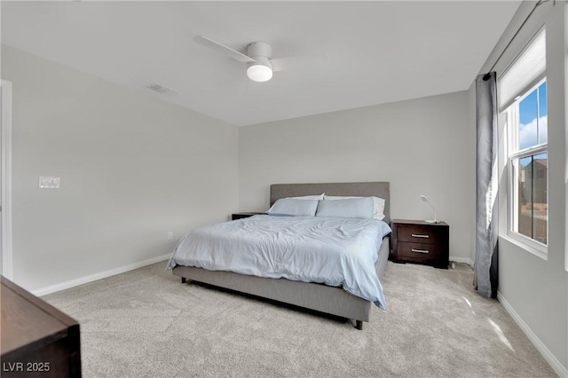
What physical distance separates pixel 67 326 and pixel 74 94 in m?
3.24

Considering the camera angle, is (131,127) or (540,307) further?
(131,127)

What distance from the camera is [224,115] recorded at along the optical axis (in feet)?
15.0

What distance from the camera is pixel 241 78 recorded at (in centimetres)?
303

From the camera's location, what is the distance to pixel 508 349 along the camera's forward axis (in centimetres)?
166

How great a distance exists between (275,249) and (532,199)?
2.17 m

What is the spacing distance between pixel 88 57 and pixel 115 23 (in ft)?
2.63

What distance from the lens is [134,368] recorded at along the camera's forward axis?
1.50 m

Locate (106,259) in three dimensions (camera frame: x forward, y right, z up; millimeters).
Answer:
(3066, -2201, -873)

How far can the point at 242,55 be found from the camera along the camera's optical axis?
213 cm

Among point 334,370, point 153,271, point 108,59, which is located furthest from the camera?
point 153,271

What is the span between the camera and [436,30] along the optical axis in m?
2.14

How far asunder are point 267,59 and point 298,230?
1734 mm

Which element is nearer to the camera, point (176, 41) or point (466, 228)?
point (176, 41)

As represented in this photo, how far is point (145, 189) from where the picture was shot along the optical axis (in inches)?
138

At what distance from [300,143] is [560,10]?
139 inches

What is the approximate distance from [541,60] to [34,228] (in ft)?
15.0

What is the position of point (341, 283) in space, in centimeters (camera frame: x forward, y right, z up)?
(190, 44, -72)

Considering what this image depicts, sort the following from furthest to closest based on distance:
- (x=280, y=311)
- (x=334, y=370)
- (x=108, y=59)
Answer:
1. (x=108, y=59)
2. (x=280, y=311)
3. (x=334, y=370)

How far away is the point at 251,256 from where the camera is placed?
2.33 meters

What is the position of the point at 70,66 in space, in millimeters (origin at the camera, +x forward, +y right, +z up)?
(2730, -2351, 1354)

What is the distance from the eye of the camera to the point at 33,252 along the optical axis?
2498mm

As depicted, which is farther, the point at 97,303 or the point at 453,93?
the point at 453,93
